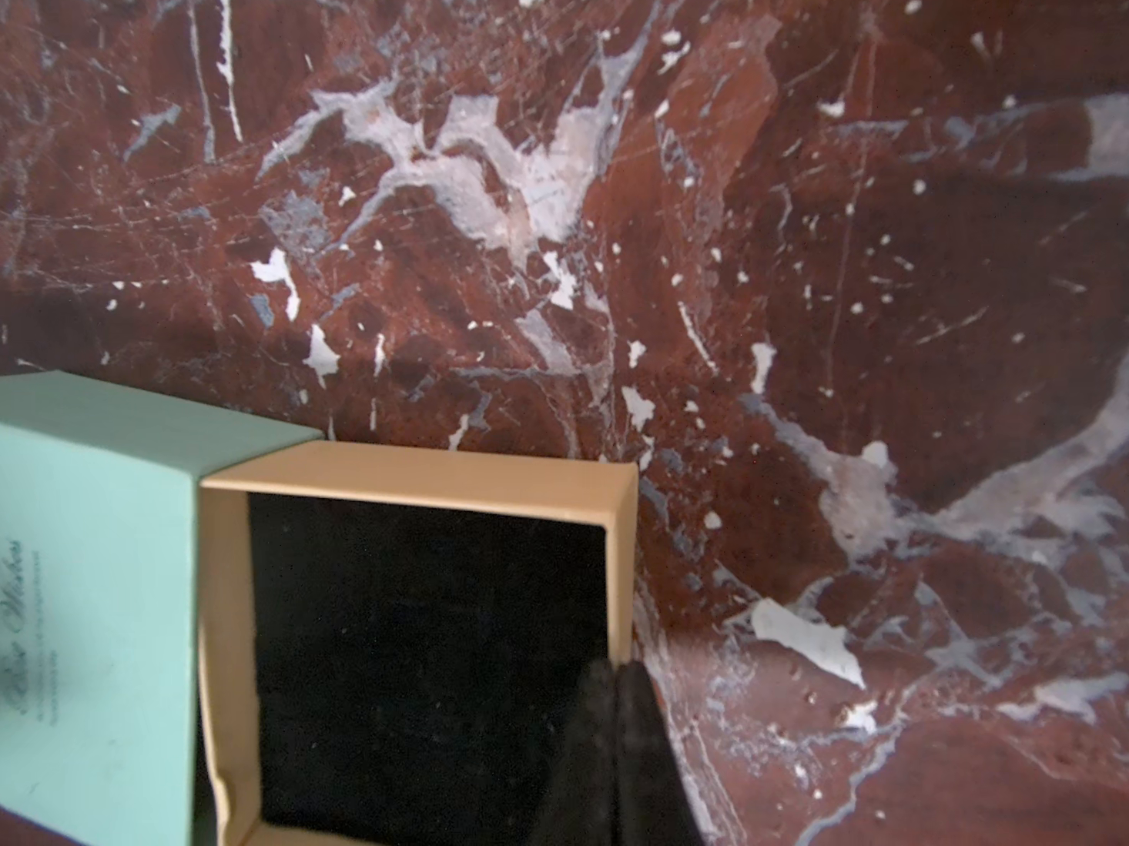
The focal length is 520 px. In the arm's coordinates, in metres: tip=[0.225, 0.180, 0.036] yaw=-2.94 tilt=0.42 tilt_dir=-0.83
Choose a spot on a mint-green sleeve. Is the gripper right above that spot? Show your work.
Mint-green sleeve: at (48, 545)
Where the gripper would land: (640, 601)
Offset right in the picture ≈ -0.125 m
Offset up in the picture ≈ 0.014 m
Picture right, in the arm's axes = (cos(yaw), sin(yaw)) = (cos(-2.94), sin(-2.94)) = (-0.980, -0.200)
Picture up, in the arm's axes = (-sin(yaw), cos(yaw)) = (0.200, -0.980)
Move = offset right * picture right + offset up * picture up = -0.125 * (-0.980, -0.200) + 0.014 * (0.200, -0.980) = (0.125, 0.011) m
Target = tip + move = (0.225, 0.180) + (0.125, 0.011) = (0.350, 0.191) m
Distance to move = sqrt(0.125^2 + 0.011^2) = 0.125 m
Lined up (within 0.02 m)? 0.125 >= 0.02, so no
